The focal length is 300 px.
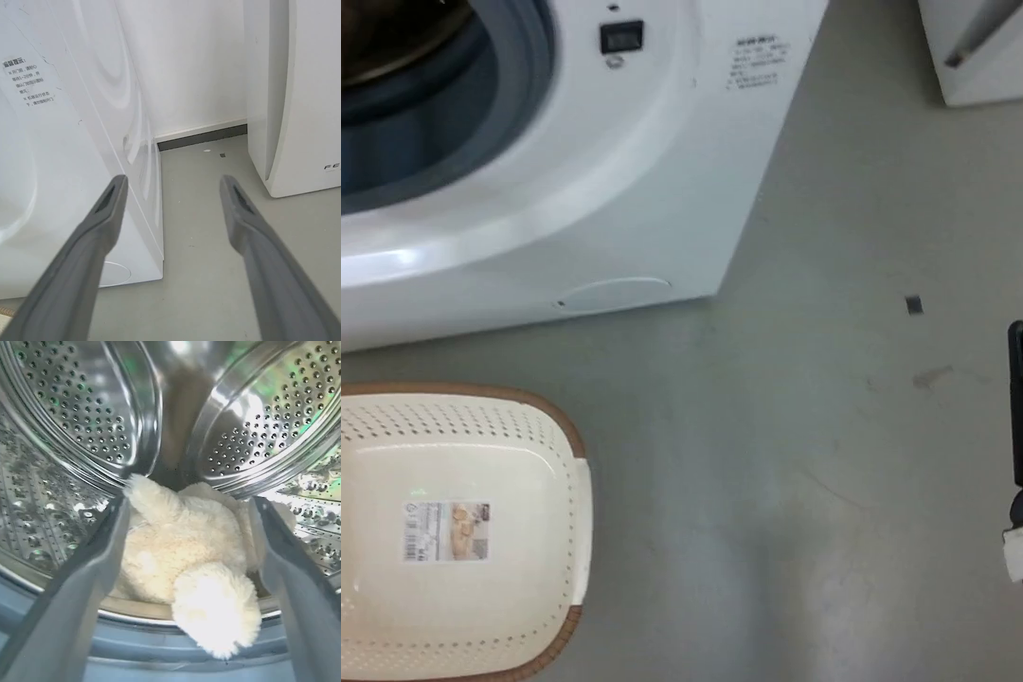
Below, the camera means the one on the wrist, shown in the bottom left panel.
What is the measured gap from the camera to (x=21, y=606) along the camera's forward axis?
7.63 inches

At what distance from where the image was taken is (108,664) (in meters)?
0.206

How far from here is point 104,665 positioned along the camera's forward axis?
0.668ft

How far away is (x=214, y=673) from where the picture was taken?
212 mm

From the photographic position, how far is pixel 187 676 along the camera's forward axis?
0.693ft

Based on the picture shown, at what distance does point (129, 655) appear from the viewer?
21.5 centimetres

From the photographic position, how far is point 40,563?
219 mm

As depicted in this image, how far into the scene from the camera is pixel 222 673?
0.694ft
